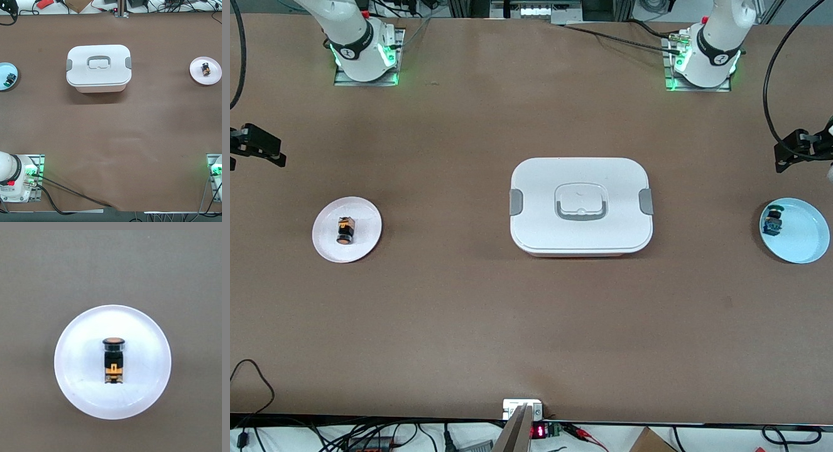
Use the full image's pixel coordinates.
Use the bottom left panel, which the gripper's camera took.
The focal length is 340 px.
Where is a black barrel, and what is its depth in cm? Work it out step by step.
Location: (113, 359)
Edges: (113, 338), (113, 383)
Apparent span = 383 - 338 = 45 px
Physical span: about 7.1 cm
Depth = focal length * physical span / apparent span = 340 * 7.1 / 45 = 53.6 cm
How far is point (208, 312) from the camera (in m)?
0.529
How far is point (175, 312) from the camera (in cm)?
53.5
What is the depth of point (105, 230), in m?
0.524
